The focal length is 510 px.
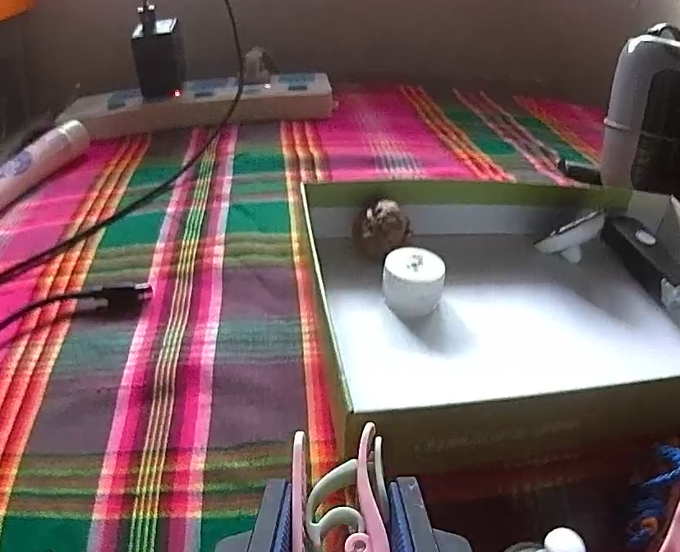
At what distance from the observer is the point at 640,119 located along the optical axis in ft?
0.96

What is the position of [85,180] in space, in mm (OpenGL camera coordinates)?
(-188, 78, -343)

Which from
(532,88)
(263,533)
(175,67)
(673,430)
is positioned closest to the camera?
(263,533)

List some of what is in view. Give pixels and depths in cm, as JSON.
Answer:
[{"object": "shallow green-walled white tray", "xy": [544, 399], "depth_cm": 14.2}]

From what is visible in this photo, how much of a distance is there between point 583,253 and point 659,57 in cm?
15.8

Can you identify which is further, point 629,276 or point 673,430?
point 629,276

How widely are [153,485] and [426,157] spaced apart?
29.7 centimetres

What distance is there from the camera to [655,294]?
241 millimetres

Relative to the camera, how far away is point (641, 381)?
146 millimetres

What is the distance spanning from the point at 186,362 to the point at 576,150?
15.55 inches

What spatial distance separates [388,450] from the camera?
0.476 feet

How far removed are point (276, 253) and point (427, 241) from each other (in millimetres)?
80

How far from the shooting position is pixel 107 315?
222mm

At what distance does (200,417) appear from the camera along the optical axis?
0.18 m

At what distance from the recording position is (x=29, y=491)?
5.69 inches

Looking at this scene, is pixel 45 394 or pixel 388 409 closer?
pixel 388 409

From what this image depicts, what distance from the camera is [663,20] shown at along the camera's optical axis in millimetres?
568

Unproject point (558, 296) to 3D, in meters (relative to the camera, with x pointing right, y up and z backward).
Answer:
(0.110, -0.007, -0.240)
